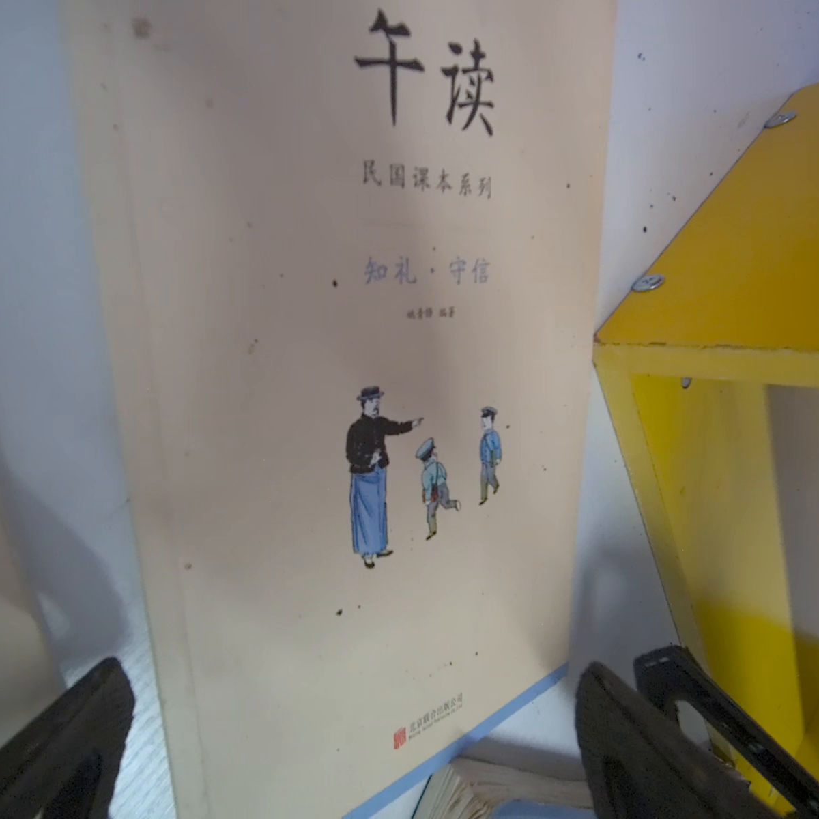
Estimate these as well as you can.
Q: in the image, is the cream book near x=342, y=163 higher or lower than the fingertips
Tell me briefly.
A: The cream book near x=342, y=163 is higher in the image.
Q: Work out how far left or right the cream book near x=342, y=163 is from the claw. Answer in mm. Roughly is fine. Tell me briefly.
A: About 3 millimetres left.
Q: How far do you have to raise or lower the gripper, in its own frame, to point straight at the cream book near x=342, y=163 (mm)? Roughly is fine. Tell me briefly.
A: Move 90 millimetres up.
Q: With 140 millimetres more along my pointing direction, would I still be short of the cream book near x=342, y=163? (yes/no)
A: no
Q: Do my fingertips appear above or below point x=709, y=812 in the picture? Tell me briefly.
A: The fingertips appear above point x=709, y=812 in the picture.
